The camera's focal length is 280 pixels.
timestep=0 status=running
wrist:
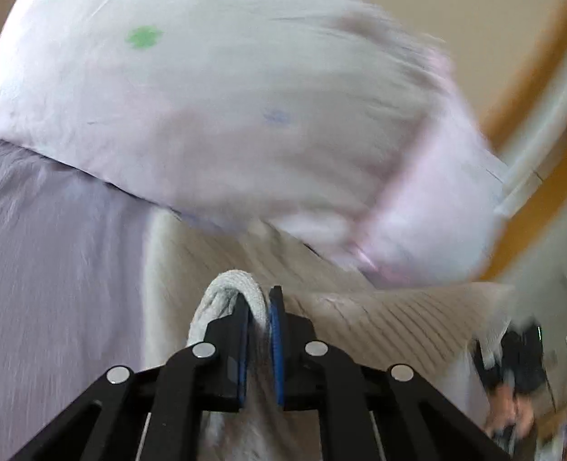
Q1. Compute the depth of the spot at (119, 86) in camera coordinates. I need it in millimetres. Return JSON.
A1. {"estimate_mm": 176}

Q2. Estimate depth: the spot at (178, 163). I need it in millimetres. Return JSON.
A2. {"estimate_mm": 239}

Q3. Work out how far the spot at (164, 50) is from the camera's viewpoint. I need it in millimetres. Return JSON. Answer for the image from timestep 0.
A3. {"estimate_mm": 176}

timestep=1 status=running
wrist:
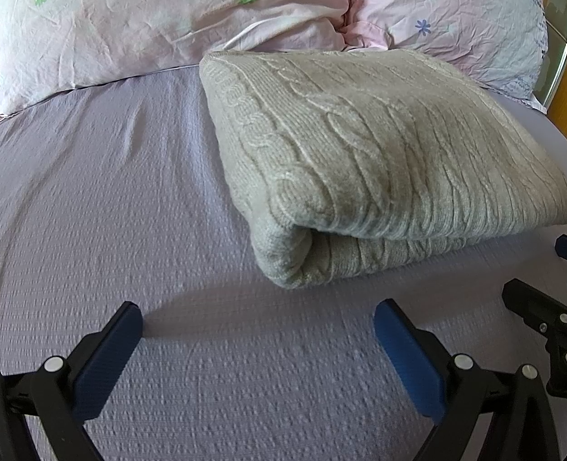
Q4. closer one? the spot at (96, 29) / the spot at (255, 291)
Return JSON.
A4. {"estimate": "spot at (255, 291)"}

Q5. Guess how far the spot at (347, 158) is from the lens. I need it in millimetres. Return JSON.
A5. {"estimate_mm": 86}

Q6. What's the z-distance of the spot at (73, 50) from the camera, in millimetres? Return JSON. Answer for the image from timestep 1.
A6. {"estimate_mm": 196}

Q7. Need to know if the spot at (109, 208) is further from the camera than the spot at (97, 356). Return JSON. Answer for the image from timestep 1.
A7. {"estimate": true}

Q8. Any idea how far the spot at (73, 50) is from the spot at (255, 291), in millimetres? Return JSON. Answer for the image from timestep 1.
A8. {"estimate_mm": 329}

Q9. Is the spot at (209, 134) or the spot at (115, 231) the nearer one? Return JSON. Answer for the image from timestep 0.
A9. {"estimate": "spot at (115, 231)"}

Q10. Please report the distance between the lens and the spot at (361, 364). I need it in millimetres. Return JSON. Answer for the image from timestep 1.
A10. {"estimate_mm": 101}

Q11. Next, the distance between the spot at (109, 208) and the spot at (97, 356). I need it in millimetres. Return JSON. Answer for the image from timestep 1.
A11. {"estimate_mm": 98}

